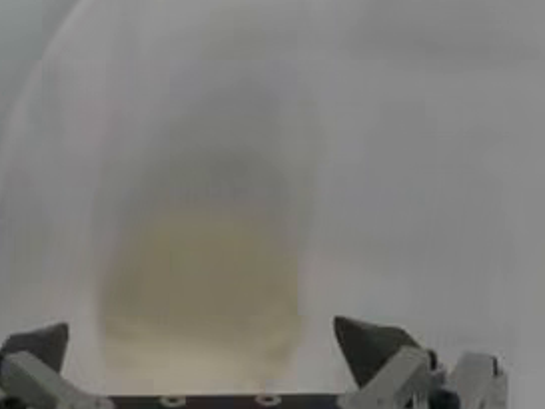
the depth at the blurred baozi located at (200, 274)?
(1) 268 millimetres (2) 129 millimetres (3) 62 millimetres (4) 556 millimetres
1
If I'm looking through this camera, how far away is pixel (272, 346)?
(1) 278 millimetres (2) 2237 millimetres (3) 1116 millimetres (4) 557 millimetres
1
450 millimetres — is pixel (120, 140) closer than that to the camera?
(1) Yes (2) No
1
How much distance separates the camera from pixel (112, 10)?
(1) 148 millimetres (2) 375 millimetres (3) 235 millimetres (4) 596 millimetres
3
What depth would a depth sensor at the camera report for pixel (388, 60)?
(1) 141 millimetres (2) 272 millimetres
2
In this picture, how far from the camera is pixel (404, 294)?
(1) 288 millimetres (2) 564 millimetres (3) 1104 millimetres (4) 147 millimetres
1
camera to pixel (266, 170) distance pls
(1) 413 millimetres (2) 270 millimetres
2
